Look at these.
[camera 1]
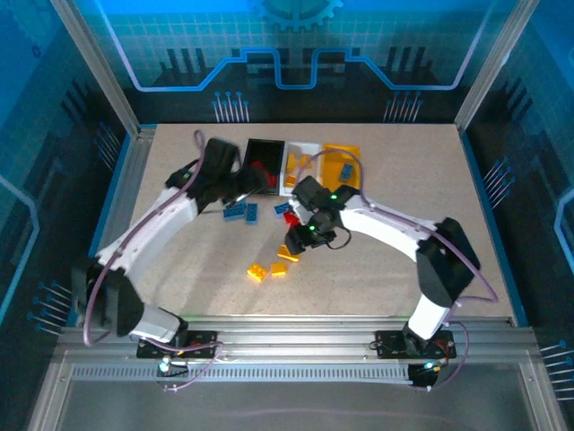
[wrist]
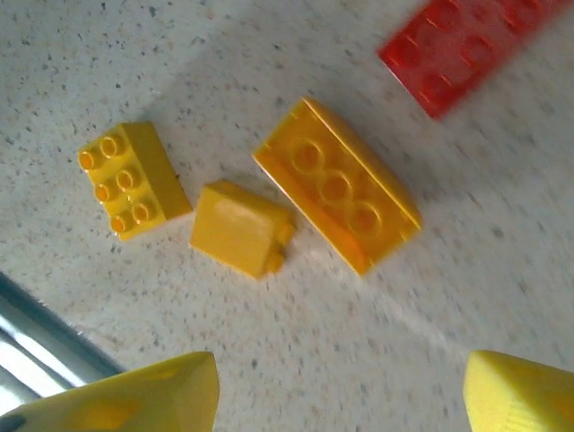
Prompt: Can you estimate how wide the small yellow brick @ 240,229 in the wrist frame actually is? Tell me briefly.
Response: Looks like 0.043 metres.

